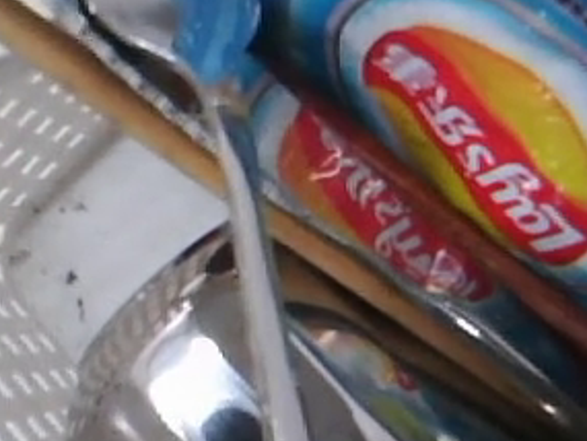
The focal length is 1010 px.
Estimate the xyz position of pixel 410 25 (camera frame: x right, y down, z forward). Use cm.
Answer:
(1.5, -2.6, 13.7)

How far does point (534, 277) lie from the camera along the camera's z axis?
0.498 ft

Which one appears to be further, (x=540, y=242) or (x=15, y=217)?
(x=15, y=217)

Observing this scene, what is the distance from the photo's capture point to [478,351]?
0.154 metres

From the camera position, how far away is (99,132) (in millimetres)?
219

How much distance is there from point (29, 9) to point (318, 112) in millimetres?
47

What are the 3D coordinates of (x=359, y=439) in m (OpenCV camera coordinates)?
(0.010, 0.032, 0.148)

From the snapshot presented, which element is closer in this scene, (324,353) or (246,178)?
(246,178)

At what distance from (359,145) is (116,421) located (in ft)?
0.188

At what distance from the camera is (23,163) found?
0.689 feet

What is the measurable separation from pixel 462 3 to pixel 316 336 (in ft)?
0.174

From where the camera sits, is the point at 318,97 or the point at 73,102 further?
the point at 73,102

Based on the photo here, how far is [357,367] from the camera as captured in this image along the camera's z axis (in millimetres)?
152

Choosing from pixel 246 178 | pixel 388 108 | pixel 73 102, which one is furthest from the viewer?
pixel 73 102

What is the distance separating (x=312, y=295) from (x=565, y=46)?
5.5 centimetres

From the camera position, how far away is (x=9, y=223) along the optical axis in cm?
21.9

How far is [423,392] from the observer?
153mm

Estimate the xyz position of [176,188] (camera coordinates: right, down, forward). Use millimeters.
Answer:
(-25, -7, 216)

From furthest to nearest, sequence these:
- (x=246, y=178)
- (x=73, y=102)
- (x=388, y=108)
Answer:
1. (x=73, y=102)
2. (x=388, y=108)
3. (x=246, y=178)

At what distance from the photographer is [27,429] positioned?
6.96 inches

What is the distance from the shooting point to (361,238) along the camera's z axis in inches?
6.25

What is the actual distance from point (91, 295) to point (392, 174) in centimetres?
8.7

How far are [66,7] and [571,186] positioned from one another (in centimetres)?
7.0
